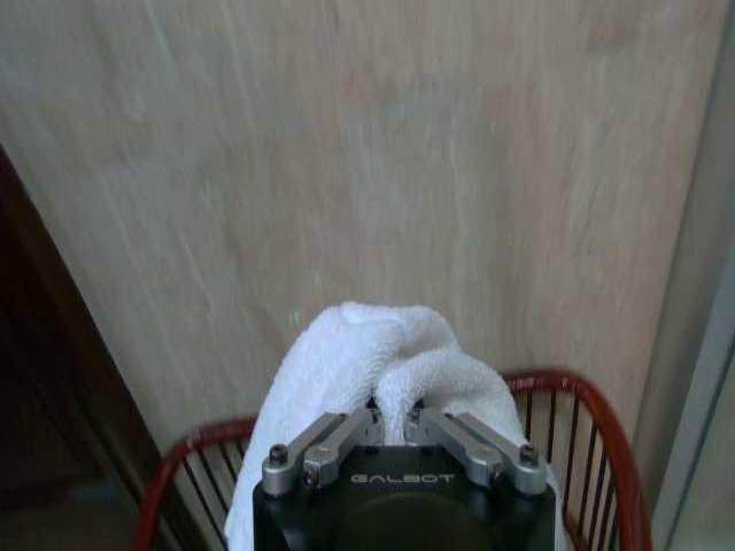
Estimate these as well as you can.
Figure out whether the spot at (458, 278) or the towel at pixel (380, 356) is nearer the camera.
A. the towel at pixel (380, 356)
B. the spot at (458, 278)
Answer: A
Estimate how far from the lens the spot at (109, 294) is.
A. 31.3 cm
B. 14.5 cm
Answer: A
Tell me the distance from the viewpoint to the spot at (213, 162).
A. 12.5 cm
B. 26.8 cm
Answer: B
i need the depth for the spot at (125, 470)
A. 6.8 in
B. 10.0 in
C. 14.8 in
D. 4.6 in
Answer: C
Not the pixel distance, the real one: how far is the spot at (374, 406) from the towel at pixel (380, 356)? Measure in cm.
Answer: 1.7 cm
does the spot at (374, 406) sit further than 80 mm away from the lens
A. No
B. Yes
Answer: B
